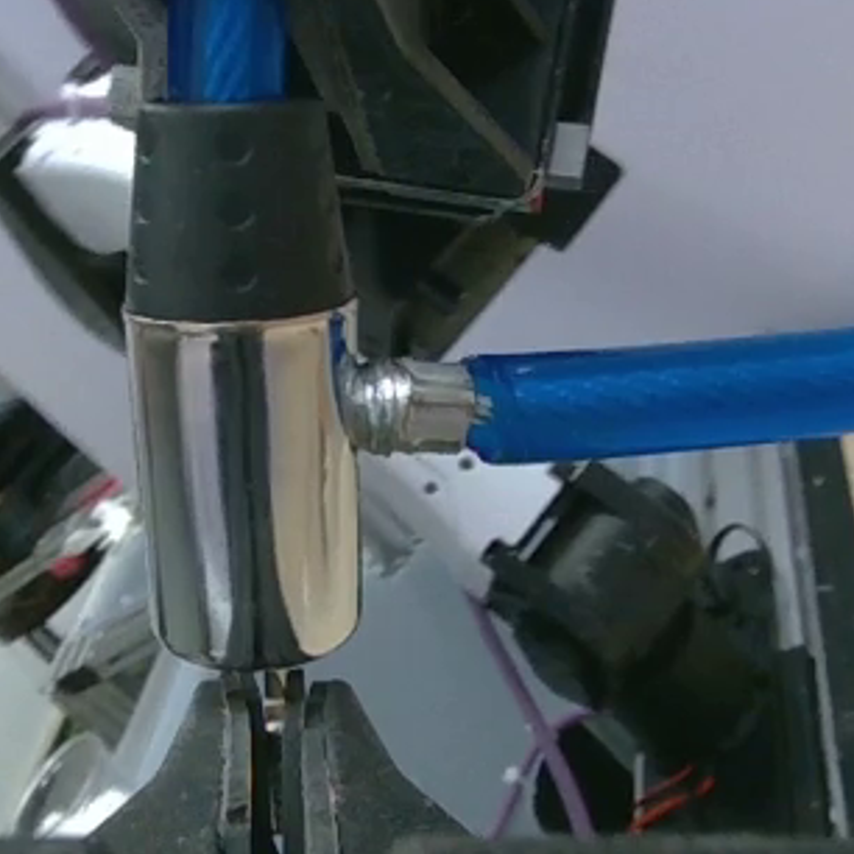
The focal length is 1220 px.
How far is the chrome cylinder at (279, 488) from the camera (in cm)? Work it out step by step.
True size ≈ 2.2 cm
Opposite edges: (144, 494), (356, 486)
Apparent size = √((356 - 144)² + (494 - 486)²) = 212 px
Distance from the camera = focal length · true size / apparent size = 1220 · 2.2 / 212 = 12.7 cm
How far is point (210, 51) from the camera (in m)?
0.118
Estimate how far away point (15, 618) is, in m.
1.771
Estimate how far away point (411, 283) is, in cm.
32.9
